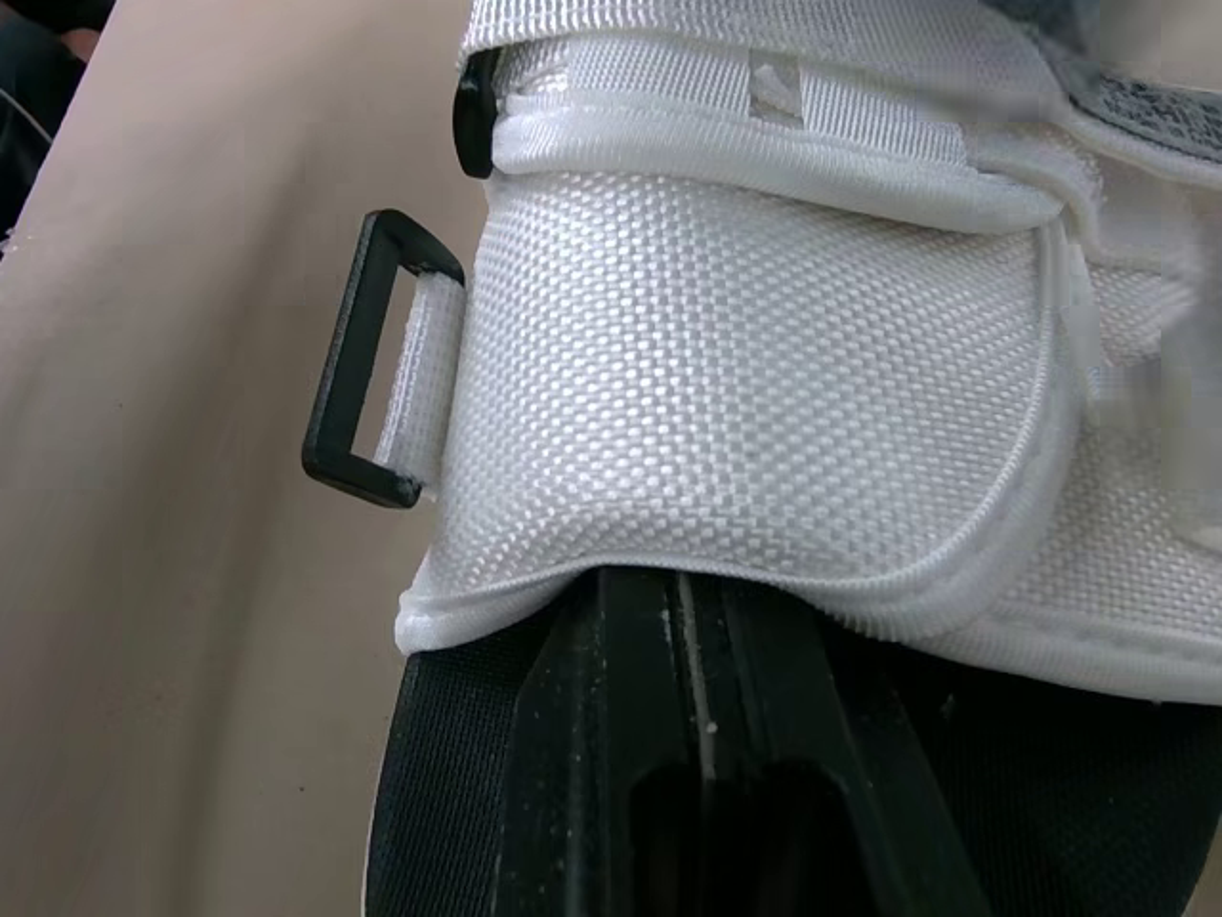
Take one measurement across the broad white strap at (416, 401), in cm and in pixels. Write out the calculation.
Real size ≈ 2.7 cm
Opposite edges: (406, 474), (436, 273)
Size in pixels = √((436 − 406)² + (474 − 273)²) = 203 px
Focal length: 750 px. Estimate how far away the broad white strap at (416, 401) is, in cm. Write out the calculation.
Depth = focal length × real size ÷ size in pixels = 750 × 2.7 ÷ 203 = 10.0 cm
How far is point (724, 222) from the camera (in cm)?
7.3
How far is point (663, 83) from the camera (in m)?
0.072
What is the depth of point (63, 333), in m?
0.192
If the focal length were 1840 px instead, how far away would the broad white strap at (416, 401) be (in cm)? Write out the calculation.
Depth = focal length × real size ÷ size in pixels = 1840 × 2.7 ÷ 203 = 24.5 cm
